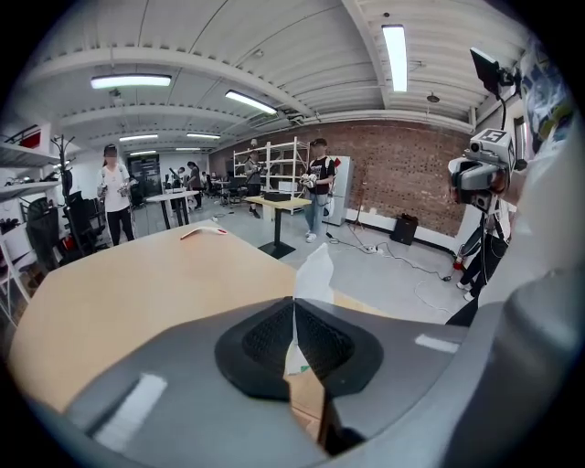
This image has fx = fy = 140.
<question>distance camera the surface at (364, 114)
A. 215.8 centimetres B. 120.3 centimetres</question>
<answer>A.</answer>
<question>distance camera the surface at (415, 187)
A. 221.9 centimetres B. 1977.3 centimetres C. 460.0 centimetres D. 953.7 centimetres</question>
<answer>A.</answer>
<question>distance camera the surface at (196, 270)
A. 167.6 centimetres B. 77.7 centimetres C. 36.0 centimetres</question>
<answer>C.</answer>
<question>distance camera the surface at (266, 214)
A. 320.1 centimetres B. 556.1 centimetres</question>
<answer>A.</answer>
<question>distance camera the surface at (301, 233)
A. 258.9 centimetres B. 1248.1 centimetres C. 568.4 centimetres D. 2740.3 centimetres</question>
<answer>A.</answer>
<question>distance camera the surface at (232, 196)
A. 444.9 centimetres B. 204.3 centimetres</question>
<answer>A.</answer>
